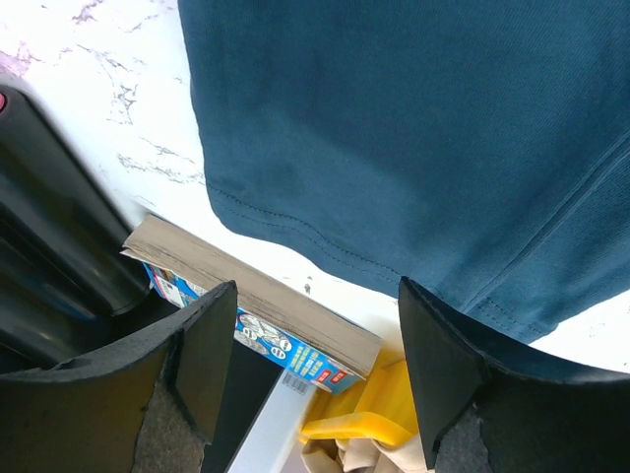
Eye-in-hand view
Q1. Gripper needs to go left or right to reach the blue cloth at pixel <438, 143>?
A1. right

Q2. How far must the end effector move forward until its tips are level with the blue cloth at pixel <438, 143>?
A2. 21 mm

